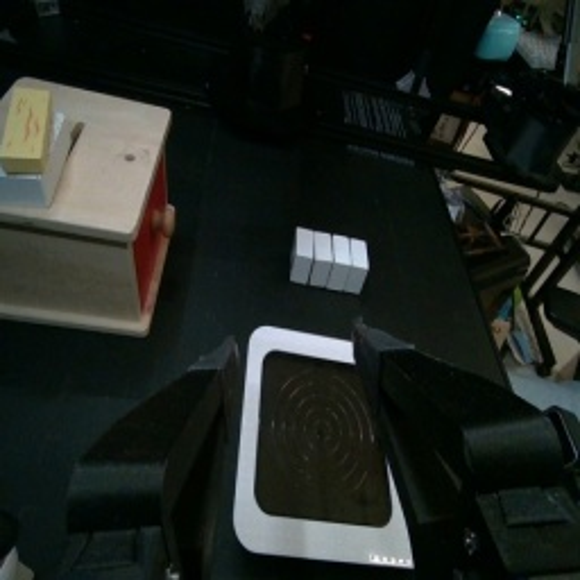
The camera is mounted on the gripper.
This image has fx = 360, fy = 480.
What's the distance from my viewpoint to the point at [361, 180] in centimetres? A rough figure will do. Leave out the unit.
58
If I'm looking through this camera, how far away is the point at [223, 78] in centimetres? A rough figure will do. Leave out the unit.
62
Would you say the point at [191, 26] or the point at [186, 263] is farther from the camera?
point at [191, 26]
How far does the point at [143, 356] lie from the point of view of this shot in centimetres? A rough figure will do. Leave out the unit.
35
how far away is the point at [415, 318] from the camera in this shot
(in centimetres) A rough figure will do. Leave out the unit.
45
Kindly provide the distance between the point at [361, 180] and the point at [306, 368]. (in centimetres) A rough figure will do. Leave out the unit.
31
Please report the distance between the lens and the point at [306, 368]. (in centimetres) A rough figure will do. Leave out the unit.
37
